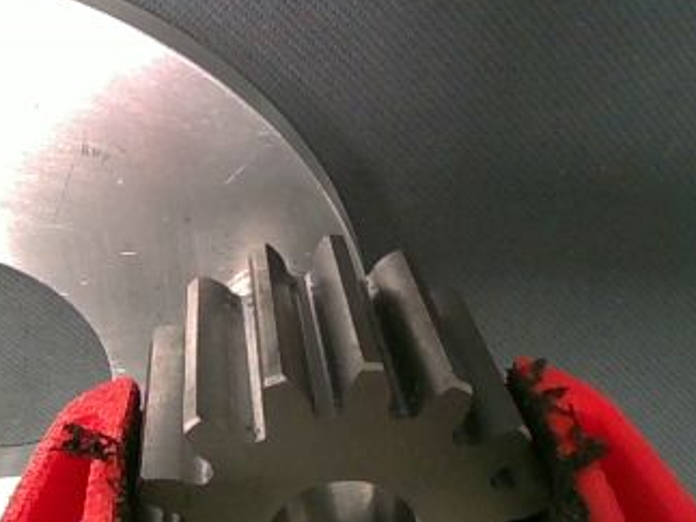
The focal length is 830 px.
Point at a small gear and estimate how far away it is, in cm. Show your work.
Location: (339, 462)
Edges: (143, 455), (533, 455)
Size in the image = 533 - 143 = 390 px
Physical size: about 3.8 cm
Depth = focal length * physical size / size in the image = 830 * 3.8 / 390 = 8.1 cm
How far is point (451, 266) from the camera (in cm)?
13.2
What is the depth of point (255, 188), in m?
0.120
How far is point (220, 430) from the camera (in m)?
0.076
